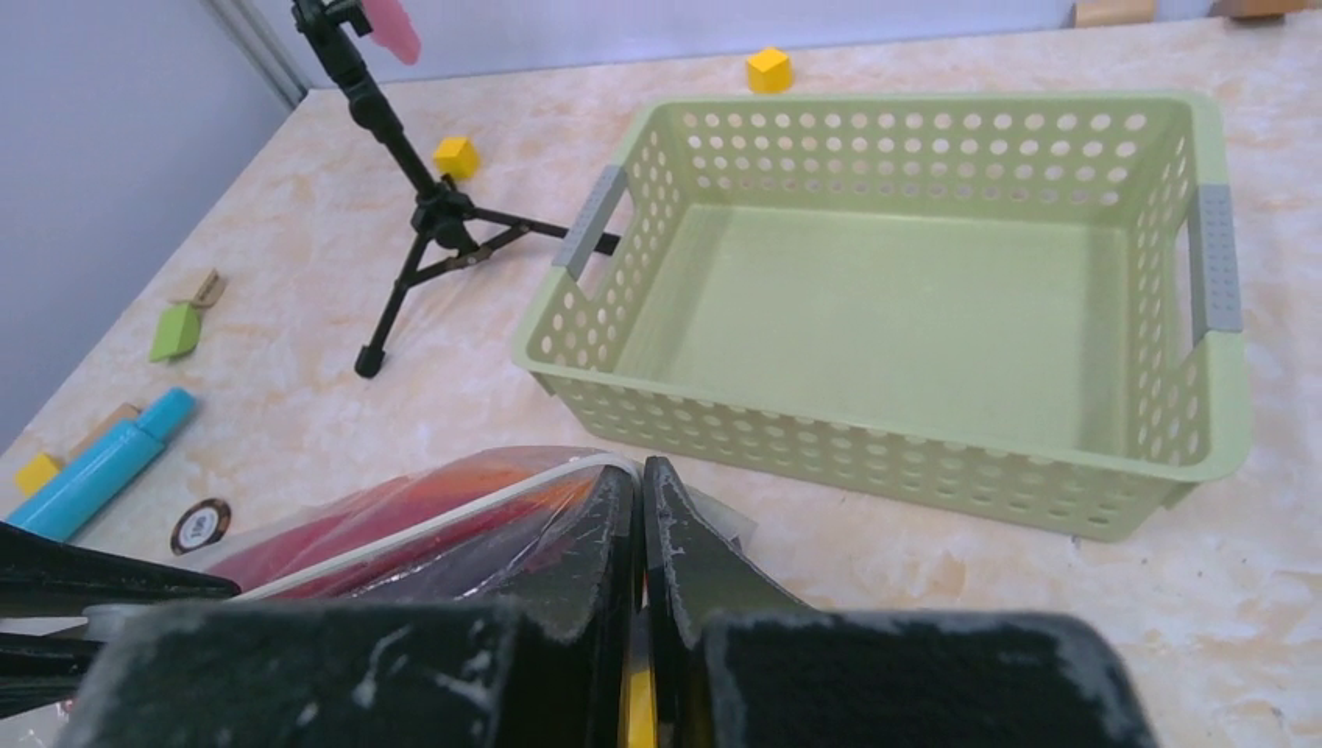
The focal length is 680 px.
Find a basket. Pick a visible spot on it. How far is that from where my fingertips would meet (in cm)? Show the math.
Where the fingertips would meet: at (643, 471), depth ~ 14.9 cm
Basket: at (873, 454), depth ~ 28.4 cm
Ahead = object depth - fingertip depth = 28.4 - 14.9 = 13.5 cm
Right of the fingertips ~ 9.3 cm
Down from the fingertips ~ 1.1 cm
Straight-line distance = sqrt(ahead**2 + right**2 + down**2) = sqrt(13.5**2 + 9.3**2 + 1.1**2) = 16.4 cm
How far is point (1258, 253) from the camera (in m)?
0.352
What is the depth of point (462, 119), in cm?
63.1
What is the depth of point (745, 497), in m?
0.346
